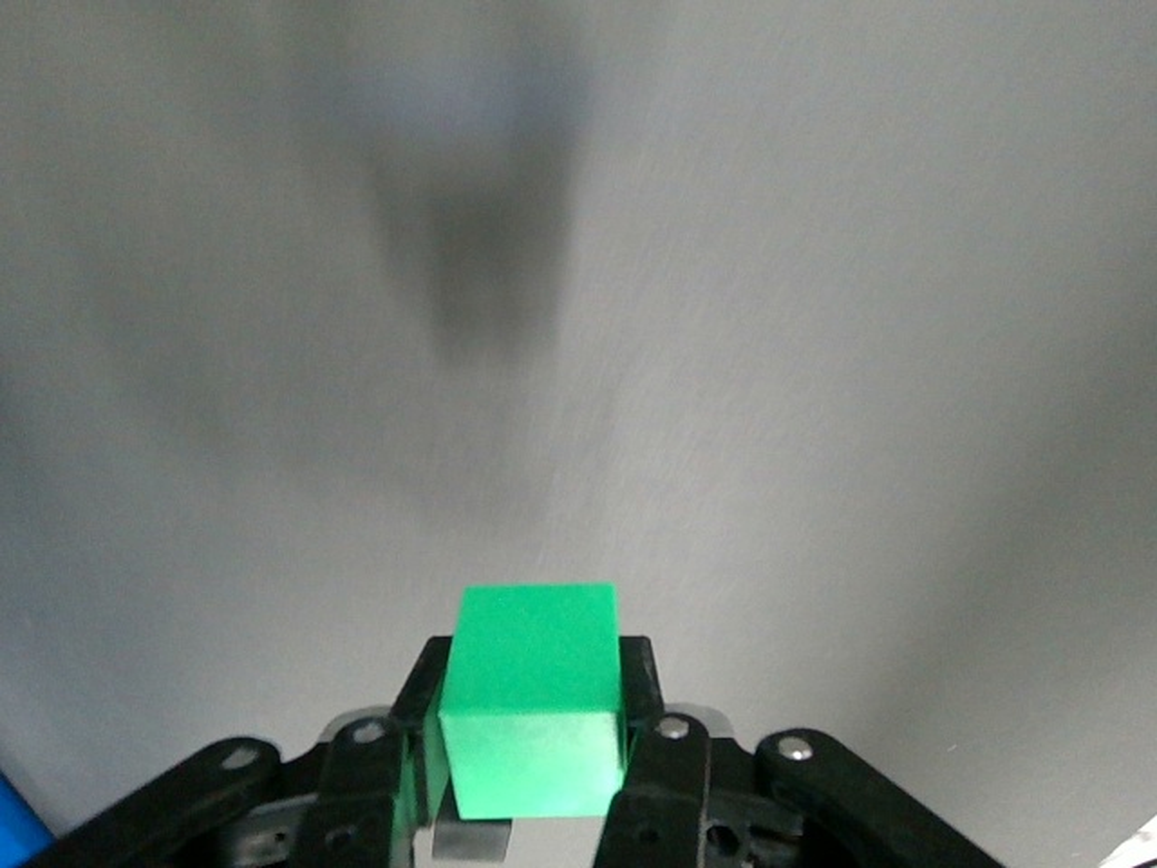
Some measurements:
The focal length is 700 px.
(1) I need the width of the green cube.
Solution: 1.3 inches.
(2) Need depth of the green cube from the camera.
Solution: 5.2 inches.
